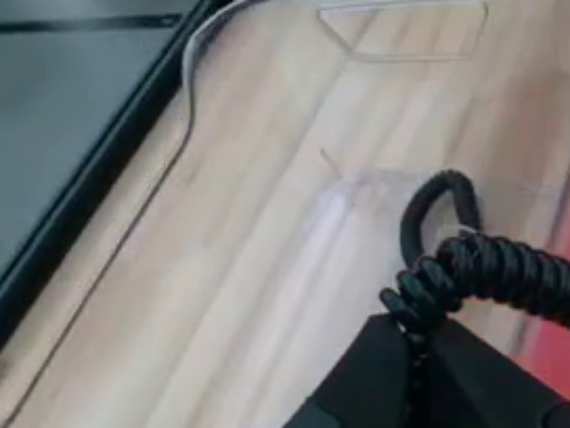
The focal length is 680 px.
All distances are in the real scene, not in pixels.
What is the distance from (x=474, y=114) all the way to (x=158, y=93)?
9.47 inches

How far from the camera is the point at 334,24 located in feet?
1.479

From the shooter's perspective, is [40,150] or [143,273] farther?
[40,150]

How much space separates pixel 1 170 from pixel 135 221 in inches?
95.05

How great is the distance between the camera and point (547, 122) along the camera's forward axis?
315 millimetres

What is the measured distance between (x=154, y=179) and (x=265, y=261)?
0.422 feet

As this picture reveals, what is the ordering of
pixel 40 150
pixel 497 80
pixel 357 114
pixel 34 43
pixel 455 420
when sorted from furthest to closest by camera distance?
pixel 34 43 → pixel 40 150 → pixel 357 114 → pixel 497 80 → pixel 455 420

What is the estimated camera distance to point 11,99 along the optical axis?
294.8 cm

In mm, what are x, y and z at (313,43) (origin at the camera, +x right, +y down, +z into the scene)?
(20, -112, 450)

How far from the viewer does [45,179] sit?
2.449m

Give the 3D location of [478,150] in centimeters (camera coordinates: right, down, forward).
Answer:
(9.5, -3.1, 32.5)

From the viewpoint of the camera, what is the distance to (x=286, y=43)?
0.465 m

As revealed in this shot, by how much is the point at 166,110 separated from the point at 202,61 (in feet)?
0.152

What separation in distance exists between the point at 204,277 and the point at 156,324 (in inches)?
1.35

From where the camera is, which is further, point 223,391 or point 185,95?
point 185,95

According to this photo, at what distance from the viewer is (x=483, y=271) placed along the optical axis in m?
0.096

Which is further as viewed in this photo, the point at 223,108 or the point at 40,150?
the point at 40,150

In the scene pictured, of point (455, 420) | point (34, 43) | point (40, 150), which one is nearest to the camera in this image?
point (455, 420)

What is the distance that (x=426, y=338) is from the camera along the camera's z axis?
0.098 metres

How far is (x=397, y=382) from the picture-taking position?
80 mm

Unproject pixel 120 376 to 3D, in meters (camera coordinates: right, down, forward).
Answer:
(-0.082, 0.082, 0.351)

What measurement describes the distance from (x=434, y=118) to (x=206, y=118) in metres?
0.168

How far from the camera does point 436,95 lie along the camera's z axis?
36.4cm
